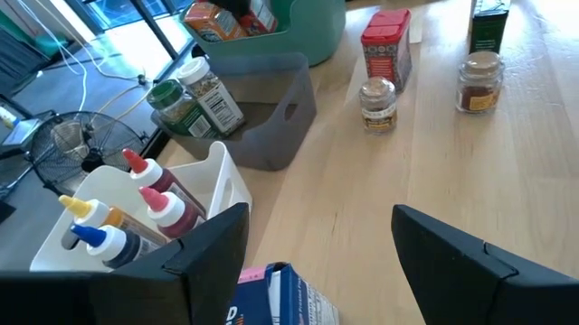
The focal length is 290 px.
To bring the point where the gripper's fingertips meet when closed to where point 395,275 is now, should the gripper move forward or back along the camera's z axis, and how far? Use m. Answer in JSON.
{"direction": "forward", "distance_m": 0.138}

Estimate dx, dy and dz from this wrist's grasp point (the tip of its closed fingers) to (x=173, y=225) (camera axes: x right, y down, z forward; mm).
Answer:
(-111, 32, 139)

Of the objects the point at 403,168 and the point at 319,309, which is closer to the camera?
the point at 319,309

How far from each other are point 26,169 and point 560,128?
10.683 ft

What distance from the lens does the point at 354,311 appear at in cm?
24.1

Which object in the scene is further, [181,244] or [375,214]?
[375,214]

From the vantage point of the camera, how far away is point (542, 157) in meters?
0.270

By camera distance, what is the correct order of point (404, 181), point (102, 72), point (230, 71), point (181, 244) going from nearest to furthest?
point (181, 244) → point (404, 181) → point (230, 71) → point (102, 72)

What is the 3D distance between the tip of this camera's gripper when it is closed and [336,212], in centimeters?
20.1

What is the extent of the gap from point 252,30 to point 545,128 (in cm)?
44.0

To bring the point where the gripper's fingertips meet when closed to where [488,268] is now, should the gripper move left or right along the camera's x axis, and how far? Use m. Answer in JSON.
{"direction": "right", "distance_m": 0.031}

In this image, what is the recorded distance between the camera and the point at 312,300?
0.166m

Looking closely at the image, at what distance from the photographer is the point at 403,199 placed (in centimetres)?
28.9

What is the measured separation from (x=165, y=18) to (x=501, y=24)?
4.347 meters

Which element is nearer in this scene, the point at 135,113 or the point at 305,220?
the point at 305,220

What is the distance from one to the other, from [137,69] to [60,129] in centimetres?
185.9

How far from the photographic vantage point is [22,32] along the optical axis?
12.482 ft

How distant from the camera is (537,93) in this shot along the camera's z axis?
0.315m

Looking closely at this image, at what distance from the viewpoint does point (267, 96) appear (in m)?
0.449

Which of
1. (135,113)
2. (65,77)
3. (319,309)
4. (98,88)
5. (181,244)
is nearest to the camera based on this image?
(181,244)

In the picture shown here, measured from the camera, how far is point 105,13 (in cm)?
395.9

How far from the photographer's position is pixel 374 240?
27.4cm

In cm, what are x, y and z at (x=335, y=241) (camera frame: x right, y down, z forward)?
(4.2, 7.4, 28.6)

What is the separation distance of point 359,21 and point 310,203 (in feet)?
1.289

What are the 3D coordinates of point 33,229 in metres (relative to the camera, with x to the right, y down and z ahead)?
(-1.677, 0.417, 1.873)

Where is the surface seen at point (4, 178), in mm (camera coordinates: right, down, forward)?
(-2386, 107, 2409)

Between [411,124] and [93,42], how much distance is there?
16.860 feet
